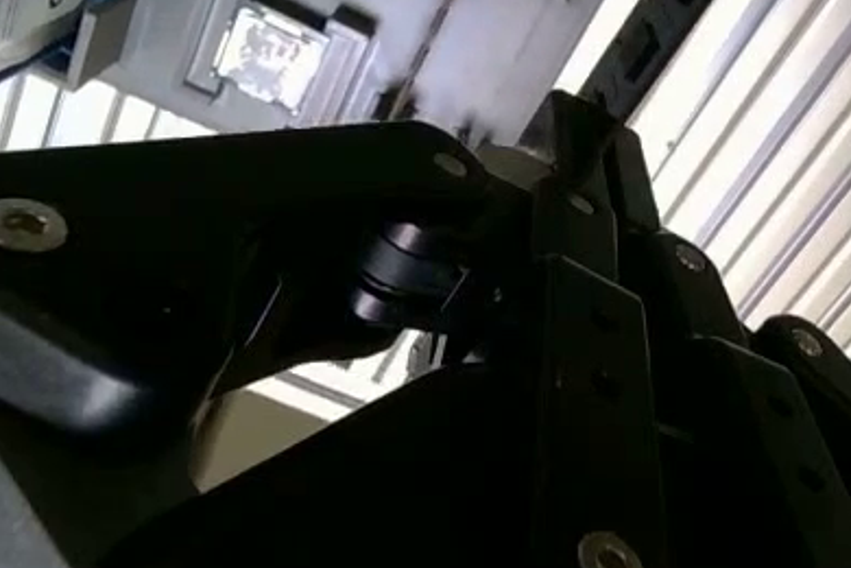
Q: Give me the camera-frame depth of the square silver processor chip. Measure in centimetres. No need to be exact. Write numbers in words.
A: Thirty-three centimetres
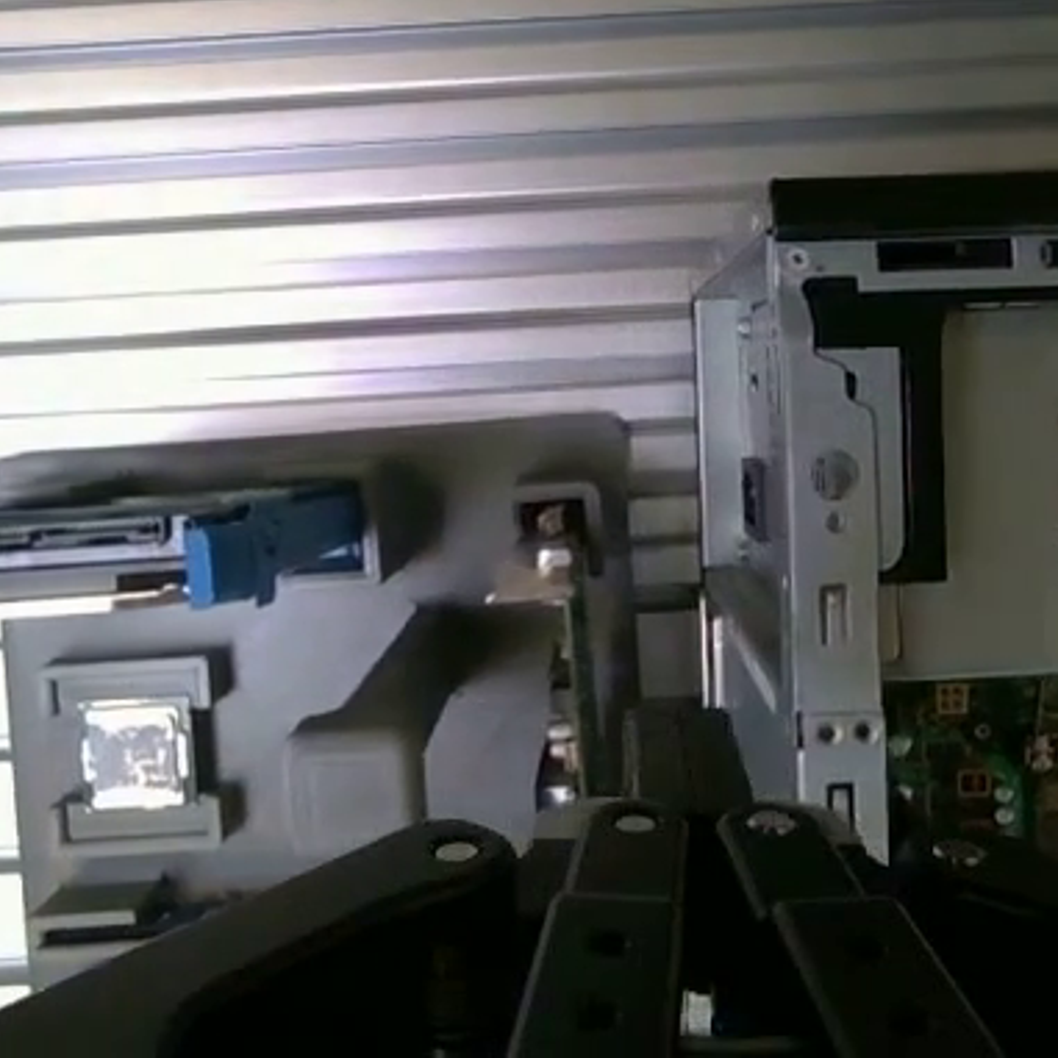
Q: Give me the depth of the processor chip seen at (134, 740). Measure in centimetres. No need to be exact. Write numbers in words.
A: Thirty-six centimetres
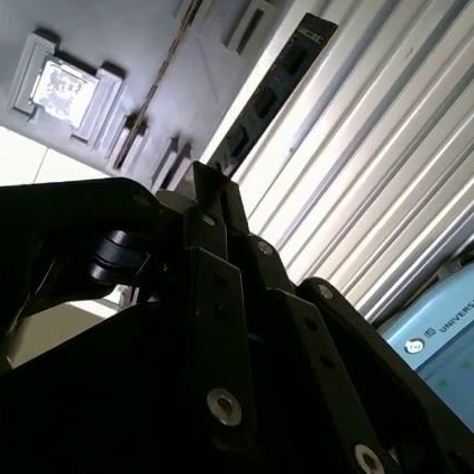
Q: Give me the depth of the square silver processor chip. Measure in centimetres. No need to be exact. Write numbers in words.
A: Twenty-nine centimetres
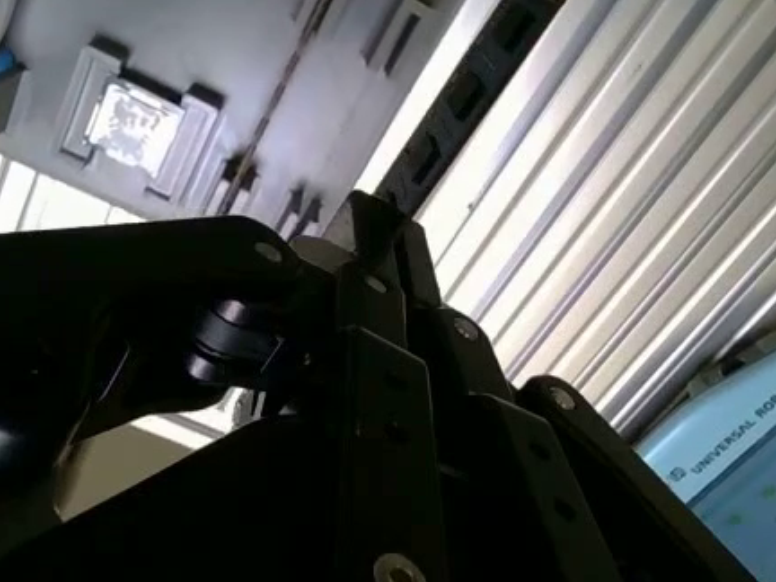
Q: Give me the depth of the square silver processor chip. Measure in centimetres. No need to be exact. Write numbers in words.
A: Thirty-two centimetres
